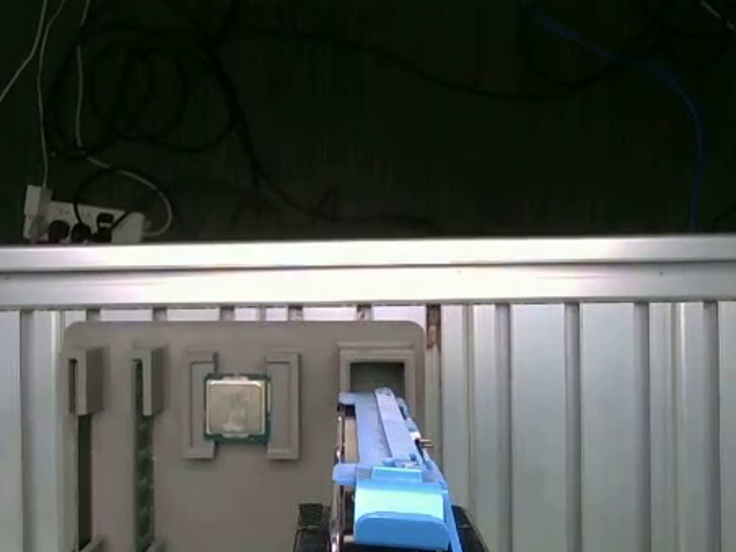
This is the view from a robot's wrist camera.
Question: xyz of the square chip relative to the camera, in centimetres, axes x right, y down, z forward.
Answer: (-6.1, 6.7, 35.5)

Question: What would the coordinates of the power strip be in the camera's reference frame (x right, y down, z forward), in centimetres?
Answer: (-49.0, -12.3, 121.7)

